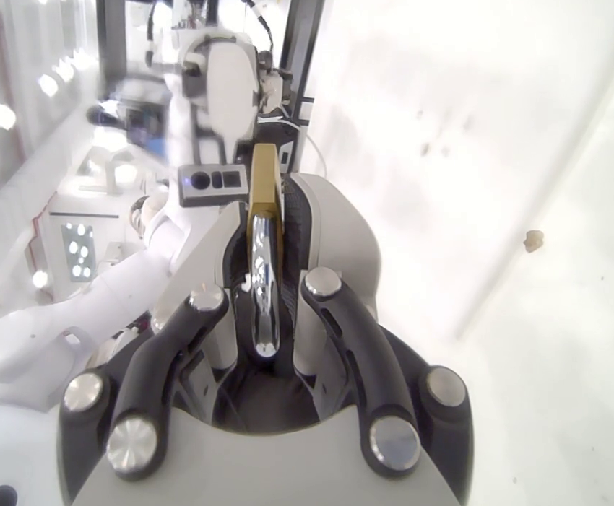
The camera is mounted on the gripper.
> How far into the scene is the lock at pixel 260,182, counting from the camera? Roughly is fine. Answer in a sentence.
The lock at pixel 260,182 sits about 11 cm away.
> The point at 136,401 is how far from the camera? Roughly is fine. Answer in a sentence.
It's roughly 6 cm from the lens.
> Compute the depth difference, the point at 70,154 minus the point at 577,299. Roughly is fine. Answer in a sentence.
The point at 70,154 sits 445 cm further back.
